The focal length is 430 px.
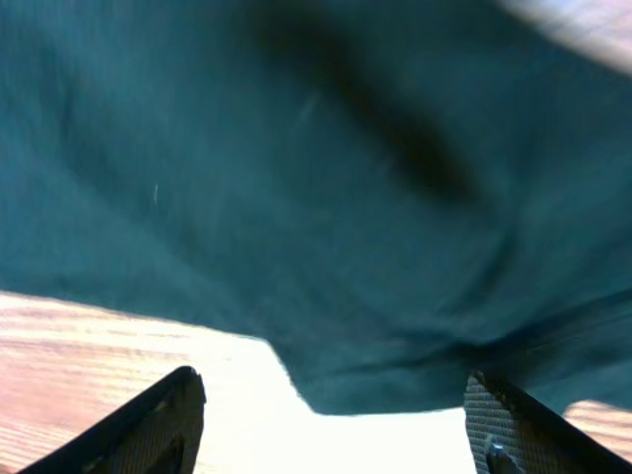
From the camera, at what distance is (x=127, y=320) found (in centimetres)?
21.6

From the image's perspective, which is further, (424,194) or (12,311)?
(12,311)

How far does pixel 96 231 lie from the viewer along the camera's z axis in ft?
0.631

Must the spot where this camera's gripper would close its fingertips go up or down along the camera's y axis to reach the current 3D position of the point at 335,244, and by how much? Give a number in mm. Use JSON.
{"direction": "up", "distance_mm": 32}

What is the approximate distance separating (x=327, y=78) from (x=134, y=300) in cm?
14.1

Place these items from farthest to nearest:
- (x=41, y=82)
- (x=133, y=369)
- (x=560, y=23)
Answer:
(x=133, y=369) → (x=41, y=82) → (x=560, y=23)

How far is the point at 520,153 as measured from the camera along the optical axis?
5.22 inches

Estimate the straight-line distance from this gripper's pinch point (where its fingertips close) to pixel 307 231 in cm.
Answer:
8.0

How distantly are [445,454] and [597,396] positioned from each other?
7.6cm

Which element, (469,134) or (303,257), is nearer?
(469,134)

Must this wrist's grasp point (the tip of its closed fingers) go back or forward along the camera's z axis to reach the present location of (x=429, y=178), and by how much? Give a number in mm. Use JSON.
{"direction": "forward", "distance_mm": 49}

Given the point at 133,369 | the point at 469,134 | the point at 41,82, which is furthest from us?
the point at 133,369

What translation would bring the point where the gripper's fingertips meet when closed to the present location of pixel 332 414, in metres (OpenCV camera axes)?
(0.005, 0.054, 0.118)

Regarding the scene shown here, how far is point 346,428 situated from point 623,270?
14.4 centimetres

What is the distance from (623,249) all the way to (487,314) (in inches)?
2.02

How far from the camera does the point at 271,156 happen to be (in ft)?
0.507

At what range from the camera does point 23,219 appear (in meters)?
0.200

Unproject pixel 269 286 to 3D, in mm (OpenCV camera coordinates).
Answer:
(-20, 21, 183)

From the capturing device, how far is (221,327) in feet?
0.663

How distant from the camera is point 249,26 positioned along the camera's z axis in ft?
0.443

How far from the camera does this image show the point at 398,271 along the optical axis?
16.4 centimetres

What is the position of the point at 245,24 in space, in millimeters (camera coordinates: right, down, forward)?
(-22, -67, 135)

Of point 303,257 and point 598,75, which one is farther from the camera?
point 303,257

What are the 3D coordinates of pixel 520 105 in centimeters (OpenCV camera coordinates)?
(6.2, -4.0, 12.6)

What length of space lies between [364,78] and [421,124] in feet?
0.077

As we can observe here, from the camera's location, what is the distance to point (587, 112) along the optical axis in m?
0.122

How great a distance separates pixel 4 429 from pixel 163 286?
208mm
